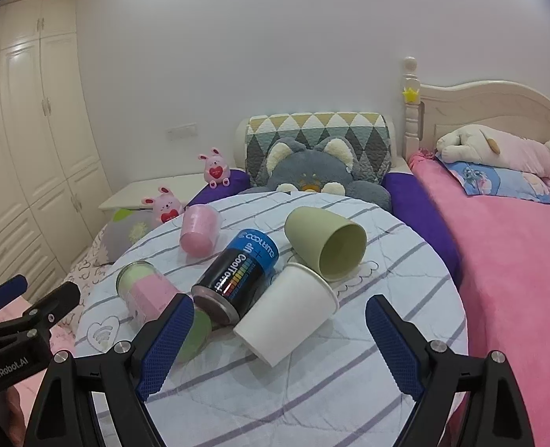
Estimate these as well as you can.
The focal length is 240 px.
Given pixel [358, 128] and pixel [88, 239], return the one farther from the camera. Answer: I'd go with pixel [88, 239].
What is the distance between the camera and pixel [146, 166]? Answer: 1533 millimetres or so.
Please identify which of pixel [172, 172] and pixel [434, 224] is nearest the camera. Answer: Pixel [434, 224] is closer.
Depth to pixel [374, 161], please. Answer: That's 939 millimetres.
Distance between pixel [374, 161] and pixel [358, 128] please Answer: About 162 millimetres.
Distance between pixel [387, 122] and pixel [434, 224] please Answer: It's about 594 millimetres.
I'm checking: pixel [387, 122] further than 2000 millimetres from the camera? Answer: No
